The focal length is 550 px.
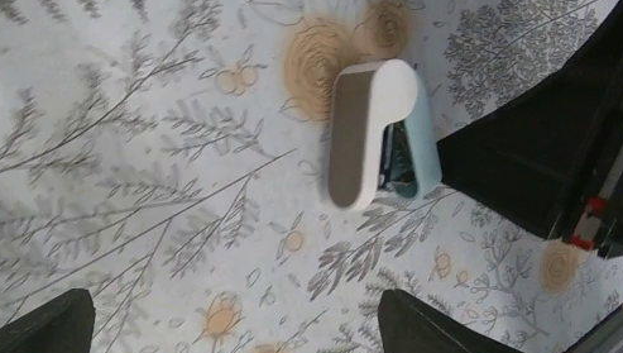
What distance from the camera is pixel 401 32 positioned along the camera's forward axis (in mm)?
275

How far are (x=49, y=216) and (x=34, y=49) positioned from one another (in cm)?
5.9

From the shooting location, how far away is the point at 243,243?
234 mm

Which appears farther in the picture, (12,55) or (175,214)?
(175,214)

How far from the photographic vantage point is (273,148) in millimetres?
239

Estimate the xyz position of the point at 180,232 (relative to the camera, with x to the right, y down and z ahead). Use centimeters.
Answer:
(-5.4, 2.3, 21.7)

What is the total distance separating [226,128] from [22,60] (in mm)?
81

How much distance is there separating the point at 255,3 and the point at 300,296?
131 millimetres

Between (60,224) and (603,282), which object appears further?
(603,282)

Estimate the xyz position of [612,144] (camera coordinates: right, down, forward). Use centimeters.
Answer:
(10.6, -1.1, 20.8)

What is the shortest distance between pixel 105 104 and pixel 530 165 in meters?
0.17

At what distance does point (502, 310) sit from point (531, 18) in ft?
0.56

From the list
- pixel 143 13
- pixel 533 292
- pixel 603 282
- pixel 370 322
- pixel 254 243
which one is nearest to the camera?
pixel 143 13

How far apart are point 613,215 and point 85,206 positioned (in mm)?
189

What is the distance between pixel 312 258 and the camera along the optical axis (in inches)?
10.06

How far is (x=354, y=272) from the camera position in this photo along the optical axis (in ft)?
0.89

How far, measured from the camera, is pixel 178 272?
218mm

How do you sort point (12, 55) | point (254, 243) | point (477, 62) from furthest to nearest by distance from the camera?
1. point (477, 62)
2. point (254, 243)
3. point (12, 55)

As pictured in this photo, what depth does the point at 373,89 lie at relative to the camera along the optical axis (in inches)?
9.19

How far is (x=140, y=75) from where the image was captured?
20.3 centimetres

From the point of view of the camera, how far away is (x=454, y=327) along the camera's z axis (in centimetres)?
11.3

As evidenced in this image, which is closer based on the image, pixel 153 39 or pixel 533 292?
pixel 153 39

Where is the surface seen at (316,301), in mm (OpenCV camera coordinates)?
(2, 60, 259)
